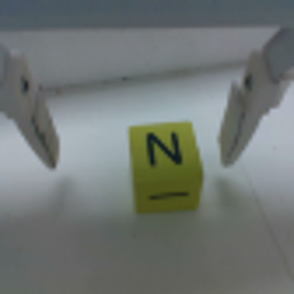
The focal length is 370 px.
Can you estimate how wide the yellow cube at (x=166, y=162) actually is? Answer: Maybe 34 mm.
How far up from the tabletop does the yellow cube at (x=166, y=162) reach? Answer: I'd say 33 mm.
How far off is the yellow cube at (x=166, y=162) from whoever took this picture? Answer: Roughly 180 mm from the viewpoint.
